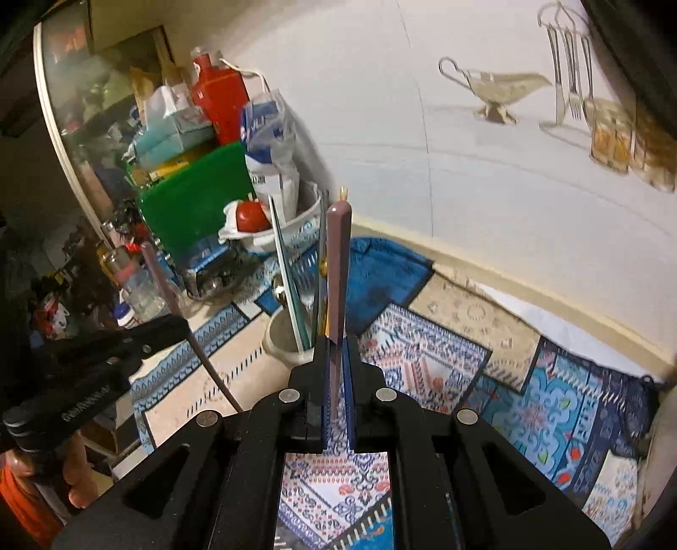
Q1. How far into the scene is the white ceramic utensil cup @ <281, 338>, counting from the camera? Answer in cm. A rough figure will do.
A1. 31 cm

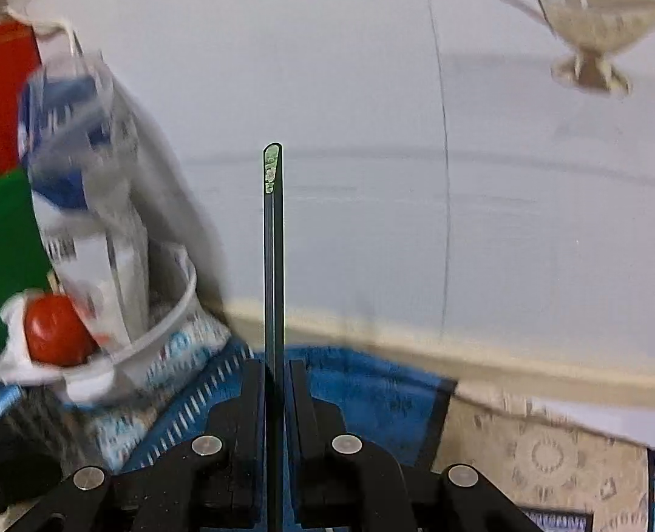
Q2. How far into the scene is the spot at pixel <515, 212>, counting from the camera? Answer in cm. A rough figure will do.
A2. 23 cm

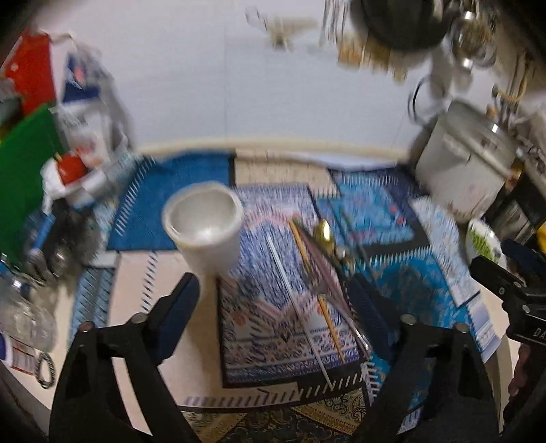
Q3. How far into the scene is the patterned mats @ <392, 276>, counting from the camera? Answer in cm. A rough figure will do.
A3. 29 cm

